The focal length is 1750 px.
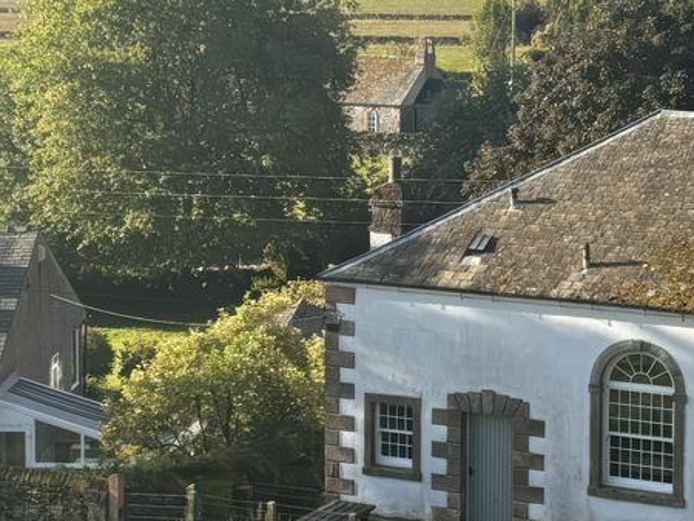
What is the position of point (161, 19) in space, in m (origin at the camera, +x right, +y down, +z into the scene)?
(-6.67, -8.68, 63.08)

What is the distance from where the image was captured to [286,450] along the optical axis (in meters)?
34.3

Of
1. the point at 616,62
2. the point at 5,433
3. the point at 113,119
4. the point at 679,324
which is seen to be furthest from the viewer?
the point at 113,119

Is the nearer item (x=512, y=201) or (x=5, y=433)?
(x=512, y=201)

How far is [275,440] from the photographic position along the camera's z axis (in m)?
34.4

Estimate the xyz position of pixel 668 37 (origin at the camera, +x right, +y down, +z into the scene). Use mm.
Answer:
(9316, -6462, 50093)

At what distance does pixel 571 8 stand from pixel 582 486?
4506cm

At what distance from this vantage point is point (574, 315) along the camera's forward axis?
27984mm

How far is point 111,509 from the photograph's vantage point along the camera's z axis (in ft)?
94.6

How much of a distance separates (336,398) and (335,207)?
34.0 metres

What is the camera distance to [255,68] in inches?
2539

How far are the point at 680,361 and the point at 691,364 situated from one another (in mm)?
178

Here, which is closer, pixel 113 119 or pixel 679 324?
pixel 679 324

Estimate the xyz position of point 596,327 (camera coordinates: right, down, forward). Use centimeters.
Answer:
(399, 108, 2783)

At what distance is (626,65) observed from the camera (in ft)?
164

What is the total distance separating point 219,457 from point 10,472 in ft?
15.0

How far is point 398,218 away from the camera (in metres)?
34.1

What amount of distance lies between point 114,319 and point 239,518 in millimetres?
30753

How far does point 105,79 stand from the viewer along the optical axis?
6256 cm

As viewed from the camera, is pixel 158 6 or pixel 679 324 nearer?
pixel 679 324

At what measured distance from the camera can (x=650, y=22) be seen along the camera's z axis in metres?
50.1

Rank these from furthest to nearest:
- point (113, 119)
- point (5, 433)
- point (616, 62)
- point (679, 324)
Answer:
point (113, 119) > point (616, 62) > point (5, 433) > point (679, 324)

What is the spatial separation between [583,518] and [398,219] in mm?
8178
